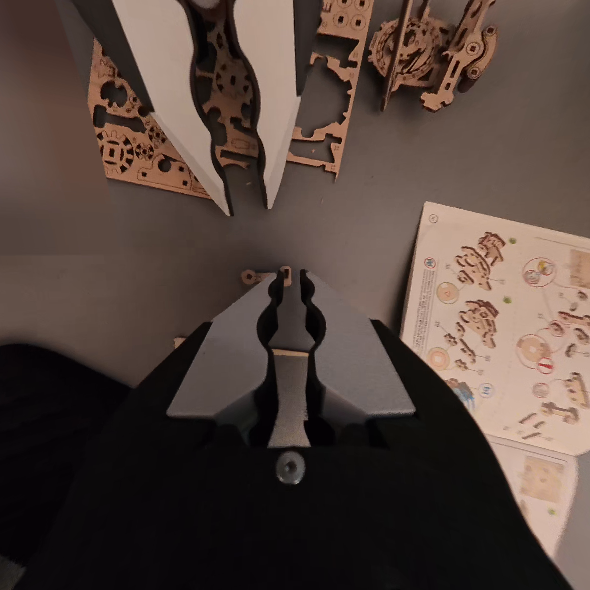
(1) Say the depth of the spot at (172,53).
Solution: 10.2 cm.
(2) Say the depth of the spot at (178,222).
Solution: 18.3 cm.
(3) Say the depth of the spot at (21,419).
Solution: 16.2 cm.
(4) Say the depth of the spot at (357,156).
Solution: 18.1 cm.
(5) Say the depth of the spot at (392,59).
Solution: 13.9 cm.
